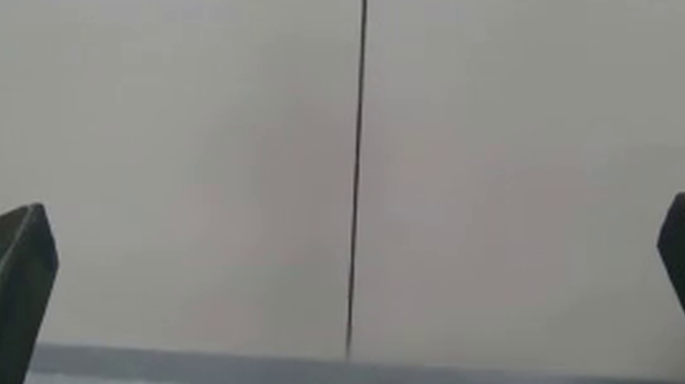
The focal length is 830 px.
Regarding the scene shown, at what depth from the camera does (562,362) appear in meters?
0.838

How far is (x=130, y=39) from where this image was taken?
0.624 m

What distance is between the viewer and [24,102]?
0.663 meters

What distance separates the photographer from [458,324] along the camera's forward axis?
810 mm

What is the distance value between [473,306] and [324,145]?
0.768 ft

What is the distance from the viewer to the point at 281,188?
70.8 centimetres

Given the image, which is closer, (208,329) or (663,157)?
(663,157)

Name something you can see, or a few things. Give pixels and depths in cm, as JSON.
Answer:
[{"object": "cabinet doors", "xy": [127, 79], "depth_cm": 64.6}]

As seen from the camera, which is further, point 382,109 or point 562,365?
point 562,365

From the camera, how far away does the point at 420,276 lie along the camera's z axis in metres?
0.768

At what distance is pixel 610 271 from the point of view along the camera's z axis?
0.755m

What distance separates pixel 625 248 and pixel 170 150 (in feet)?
1.323

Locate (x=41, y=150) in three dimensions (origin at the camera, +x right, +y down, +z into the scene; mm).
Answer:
(-255, -35, 691)

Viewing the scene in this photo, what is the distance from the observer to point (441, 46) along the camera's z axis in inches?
24.43

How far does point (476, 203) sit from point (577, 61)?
0.148 m

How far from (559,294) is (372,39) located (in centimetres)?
31.8

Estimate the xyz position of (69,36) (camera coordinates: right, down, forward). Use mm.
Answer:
(-207, -117, 624)

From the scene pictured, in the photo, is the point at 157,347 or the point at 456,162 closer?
the point at 456,162
